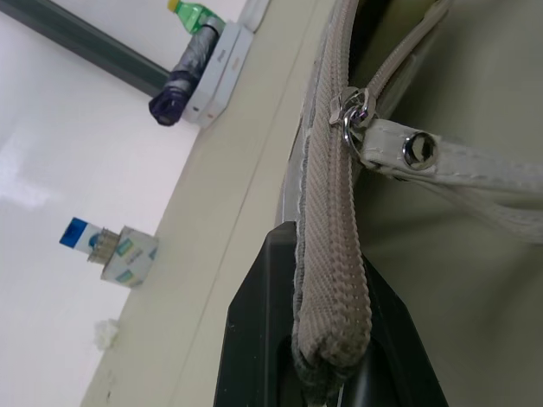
Question: what is distance of point x=318, y=89 to the camera
In inches, please. Number only.
Answer: 3.4

Question: Need to know the nearer one: point x=273, y=253 or point x=212, y=49.
Answer: point x=273, y=253

Question: Please verify whether the lens is less than 1in from point x=488, y=171. Yes or no?
Answer: no

Question: How far is point x=388, y=326 from where the picture was taken? In inches, please. Number only.
Answer: 2.4

